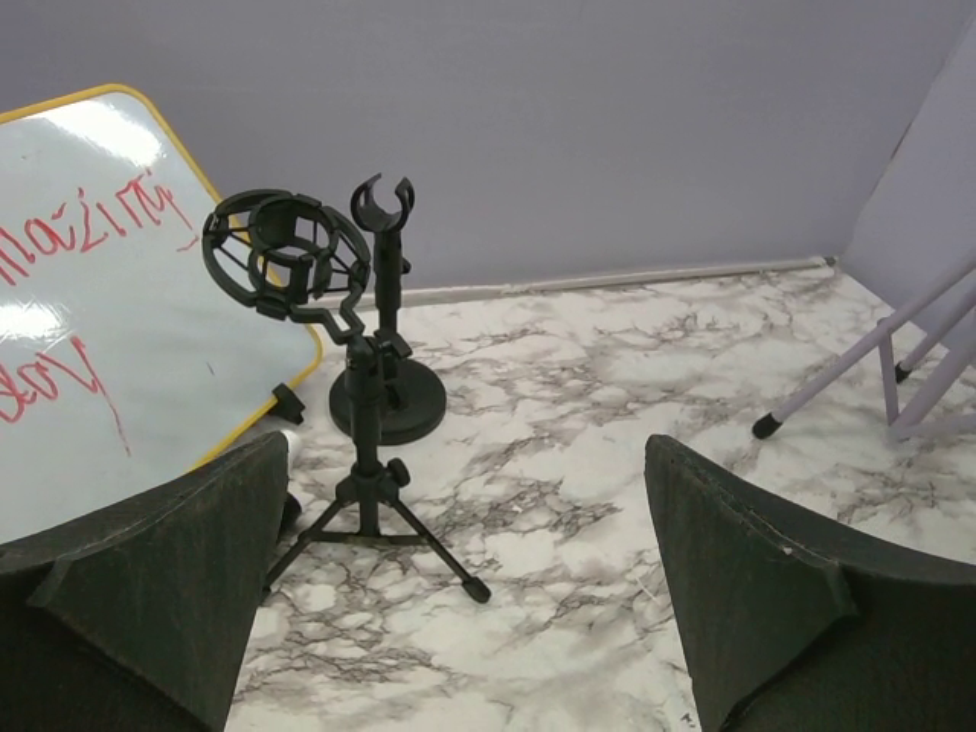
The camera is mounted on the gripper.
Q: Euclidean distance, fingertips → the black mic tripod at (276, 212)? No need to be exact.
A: 27 centimeters in a straight line.
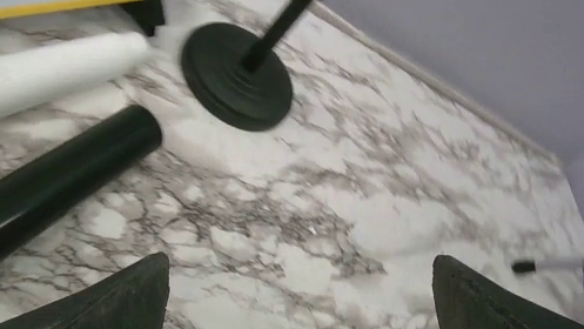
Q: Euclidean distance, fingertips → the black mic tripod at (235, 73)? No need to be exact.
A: 30 centimeters in a straight line.
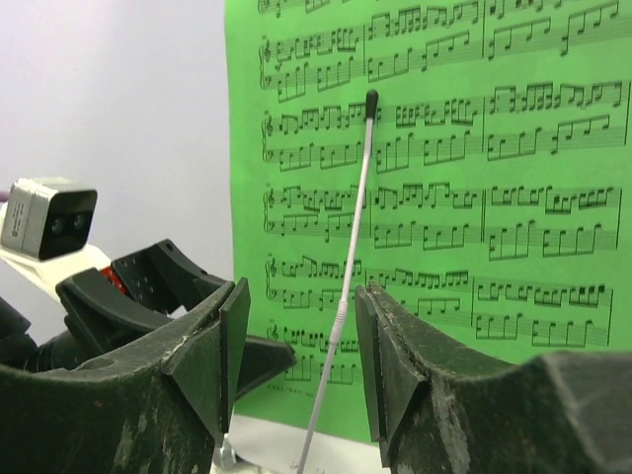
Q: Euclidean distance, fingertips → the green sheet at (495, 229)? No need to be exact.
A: 9 centimeters in a straight line.
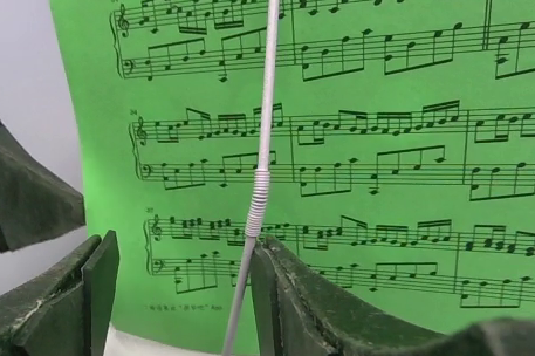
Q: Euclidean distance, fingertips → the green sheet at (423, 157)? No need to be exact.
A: 8 centimeters in a straight line.
